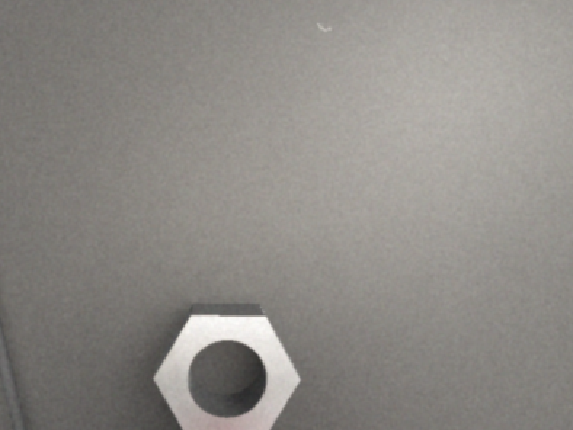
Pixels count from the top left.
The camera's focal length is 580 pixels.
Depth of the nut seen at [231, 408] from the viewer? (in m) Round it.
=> Roughly 0.18 m.
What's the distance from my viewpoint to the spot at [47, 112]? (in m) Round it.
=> Roughly 0.18 m.
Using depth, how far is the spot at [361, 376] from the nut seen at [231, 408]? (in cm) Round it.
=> Roughly 5 cm.
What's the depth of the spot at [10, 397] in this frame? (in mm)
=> Roughly 180 mm.
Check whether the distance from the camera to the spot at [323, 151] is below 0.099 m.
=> Nope.
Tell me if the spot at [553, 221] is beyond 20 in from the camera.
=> Nope.
